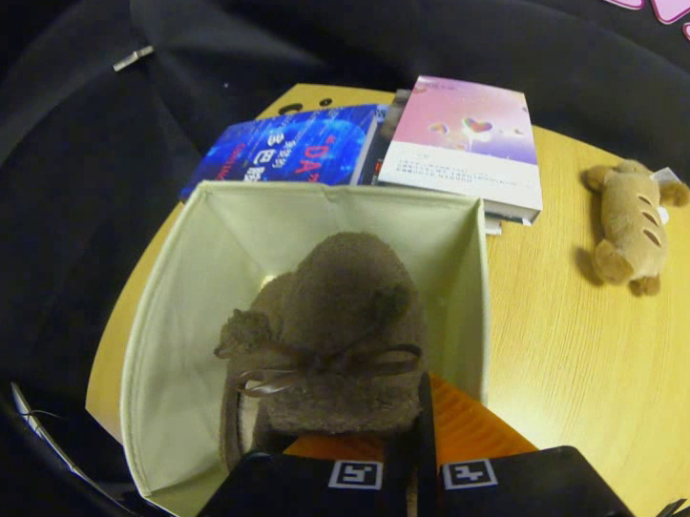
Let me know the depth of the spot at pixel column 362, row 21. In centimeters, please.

about 43.7 cm

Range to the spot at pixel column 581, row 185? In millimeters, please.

about 362 mm

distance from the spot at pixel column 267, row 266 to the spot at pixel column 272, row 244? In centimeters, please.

about 4.1 cm

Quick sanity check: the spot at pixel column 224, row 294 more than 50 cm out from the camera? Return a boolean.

false

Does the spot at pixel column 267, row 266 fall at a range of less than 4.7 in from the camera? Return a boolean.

false

